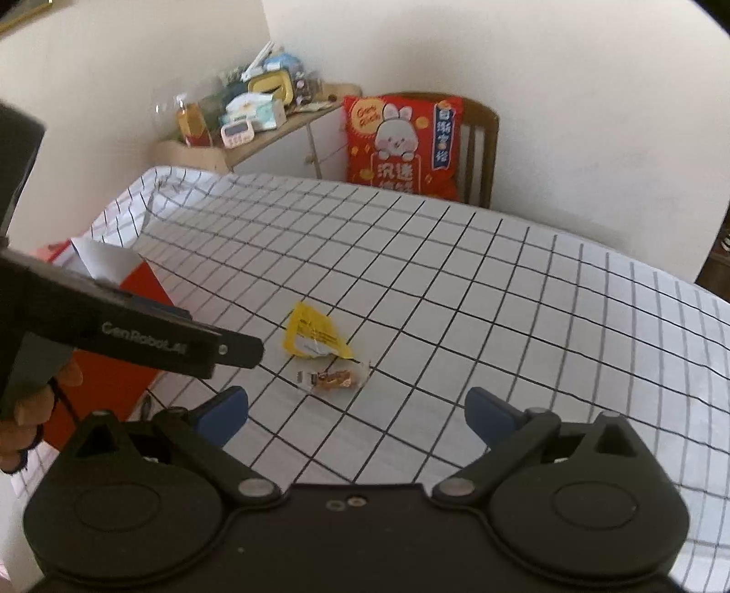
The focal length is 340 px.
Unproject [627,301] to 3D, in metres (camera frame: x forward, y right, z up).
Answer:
(0.293, 0.300, 0.009)

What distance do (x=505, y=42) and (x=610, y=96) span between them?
12.77 inches

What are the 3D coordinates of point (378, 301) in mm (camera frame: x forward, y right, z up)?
(347, 19, 9)

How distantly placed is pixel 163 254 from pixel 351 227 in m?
0.314

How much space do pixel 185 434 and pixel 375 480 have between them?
18.9 cm

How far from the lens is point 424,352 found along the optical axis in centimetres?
29.8

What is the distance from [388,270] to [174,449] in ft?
1.079

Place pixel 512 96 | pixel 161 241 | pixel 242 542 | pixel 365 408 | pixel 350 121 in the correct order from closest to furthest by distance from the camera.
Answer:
pixel 242 542
pixel 365 408
pixel 161 241
pixel 512 96
pixel 350 121

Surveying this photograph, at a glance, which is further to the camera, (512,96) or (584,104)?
(512,96)

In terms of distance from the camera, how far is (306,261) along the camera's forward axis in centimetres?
41.1

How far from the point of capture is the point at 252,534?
0.044m

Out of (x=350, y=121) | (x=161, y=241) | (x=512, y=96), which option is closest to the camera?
(x=161, y=241)

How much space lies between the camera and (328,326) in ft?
0.961

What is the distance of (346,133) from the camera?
0.956 metres

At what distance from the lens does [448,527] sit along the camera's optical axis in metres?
0.047

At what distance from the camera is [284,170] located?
2.671 feet

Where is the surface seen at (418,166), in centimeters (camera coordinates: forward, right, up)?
(91.2, 17.1, 41.5)

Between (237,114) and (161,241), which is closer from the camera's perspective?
(161,241)

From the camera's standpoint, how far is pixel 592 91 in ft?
1.990

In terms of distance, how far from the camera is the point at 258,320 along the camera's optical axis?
0.353 m

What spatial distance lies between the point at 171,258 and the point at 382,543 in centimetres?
53.8

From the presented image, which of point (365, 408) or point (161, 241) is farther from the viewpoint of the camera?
point (161, 241)

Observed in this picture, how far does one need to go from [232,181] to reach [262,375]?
481 mm
